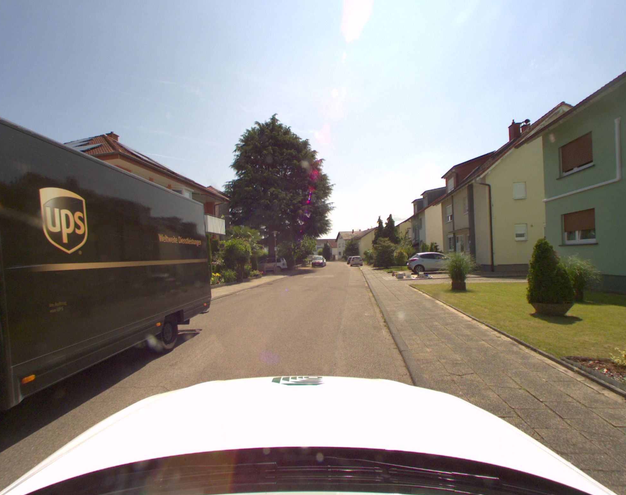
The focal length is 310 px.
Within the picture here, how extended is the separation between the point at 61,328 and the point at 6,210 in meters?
1.16

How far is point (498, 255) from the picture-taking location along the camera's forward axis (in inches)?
833

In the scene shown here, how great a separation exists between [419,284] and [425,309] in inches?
256

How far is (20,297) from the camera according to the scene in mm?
2549

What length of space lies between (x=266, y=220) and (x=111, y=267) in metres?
28.6

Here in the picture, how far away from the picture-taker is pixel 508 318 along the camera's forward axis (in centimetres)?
678

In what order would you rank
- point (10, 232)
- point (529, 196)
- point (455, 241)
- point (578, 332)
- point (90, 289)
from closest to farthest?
point (10, 232) → point (90, 289) → point (578, 332) → point (529, 196) → point (455, 241)

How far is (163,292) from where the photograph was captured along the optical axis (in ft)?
15.7

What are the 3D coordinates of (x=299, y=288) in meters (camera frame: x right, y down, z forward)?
(-0.72, 2.00, 15.29)

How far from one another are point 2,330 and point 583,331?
796 centimetres

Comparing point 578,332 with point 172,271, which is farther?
point 578,332

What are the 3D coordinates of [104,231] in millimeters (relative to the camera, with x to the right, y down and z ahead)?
(-2564, -195, 3636)

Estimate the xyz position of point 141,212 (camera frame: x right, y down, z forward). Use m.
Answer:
(-2.57, -0.52, 4.46)

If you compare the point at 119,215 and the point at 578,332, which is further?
the point at 578,332

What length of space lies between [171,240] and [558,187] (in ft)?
50.2

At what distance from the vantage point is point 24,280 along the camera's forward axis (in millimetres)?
2556

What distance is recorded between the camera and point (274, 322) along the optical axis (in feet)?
24.0

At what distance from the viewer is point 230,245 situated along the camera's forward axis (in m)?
19.9

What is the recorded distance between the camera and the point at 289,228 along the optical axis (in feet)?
117

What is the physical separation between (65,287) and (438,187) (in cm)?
4021

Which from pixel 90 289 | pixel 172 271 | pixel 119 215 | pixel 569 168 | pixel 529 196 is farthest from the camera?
pixel 529 196

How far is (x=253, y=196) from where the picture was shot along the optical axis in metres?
33.8

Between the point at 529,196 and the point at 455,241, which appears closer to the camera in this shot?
the point at 529,196
